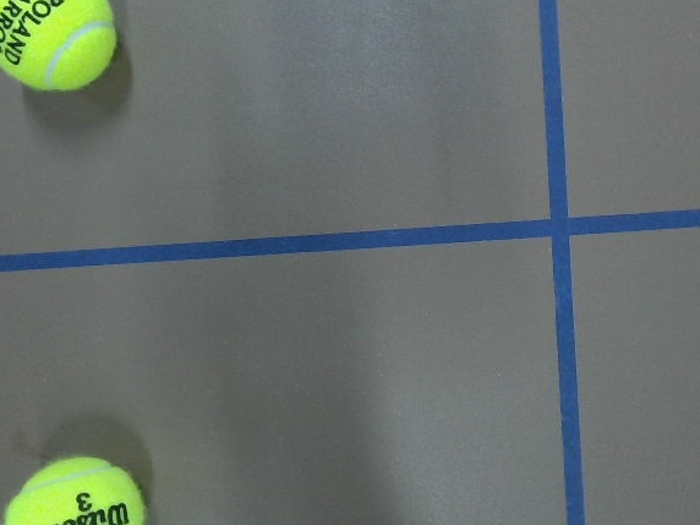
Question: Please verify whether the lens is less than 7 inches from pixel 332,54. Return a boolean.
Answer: False

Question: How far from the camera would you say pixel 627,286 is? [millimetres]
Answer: Approximately 323 millimetres.

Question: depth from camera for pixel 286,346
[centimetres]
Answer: Approximately 33.6 centimetres.

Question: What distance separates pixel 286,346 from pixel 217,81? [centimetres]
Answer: Approximately 16.4 centimetres.

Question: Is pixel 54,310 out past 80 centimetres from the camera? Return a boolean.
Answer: False

